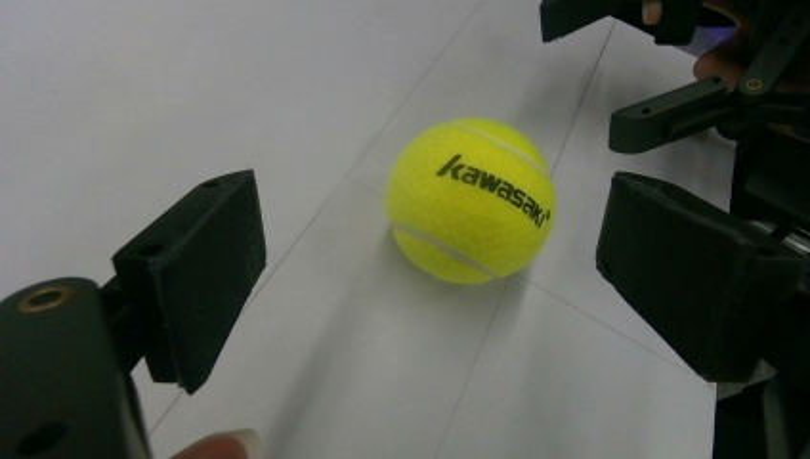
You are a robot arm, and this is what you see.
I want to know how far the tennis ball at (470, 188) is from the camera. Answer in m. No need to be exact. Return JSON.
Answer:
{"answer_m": 0.14}
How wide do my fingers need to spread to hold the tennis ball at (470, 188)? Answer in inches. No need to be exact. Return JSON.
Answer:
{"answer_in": 2}
